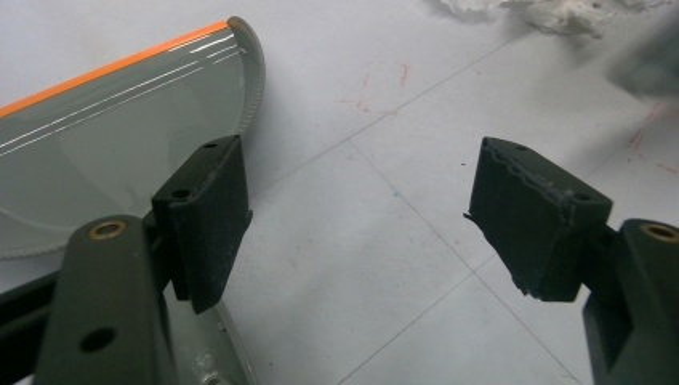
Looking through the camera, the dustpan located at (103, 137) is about 200 mm away.
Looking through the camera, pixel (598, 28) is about 226 mm away.
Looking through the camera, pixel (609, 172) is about 173 mm away.
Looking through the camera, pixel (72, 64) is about 233 mm away.
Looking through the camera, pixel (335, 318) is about 146 mm away.
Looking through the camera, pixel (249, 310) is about 149 mm away.
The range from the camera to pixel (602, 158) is 178 mm.
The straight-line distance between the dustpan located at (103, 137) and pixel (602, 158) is 274 mm.
